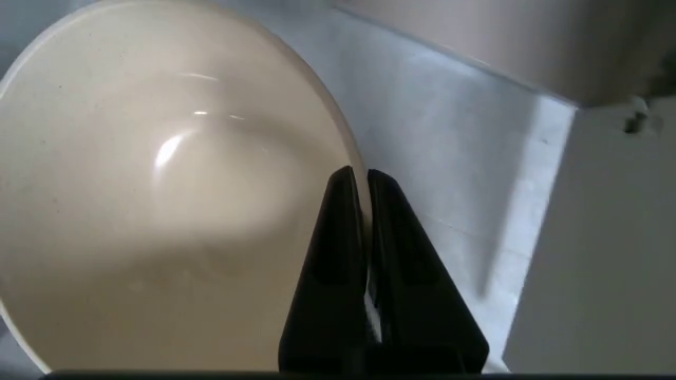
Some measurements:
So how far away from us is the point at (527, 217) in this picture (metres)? Looks like 0.621 metres.
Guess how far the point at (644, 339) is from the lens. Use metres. That's 0.343 metres.
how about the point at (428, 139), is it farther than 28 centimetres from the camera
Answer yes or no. Yes.
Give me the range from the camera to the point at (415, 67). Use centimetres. 57.7 centimetres.
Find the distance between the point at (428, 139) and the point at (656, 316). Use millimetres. About 373 millimetres, straight-line.
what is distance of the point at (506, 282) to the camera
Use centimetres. About 64.0 centimetres.
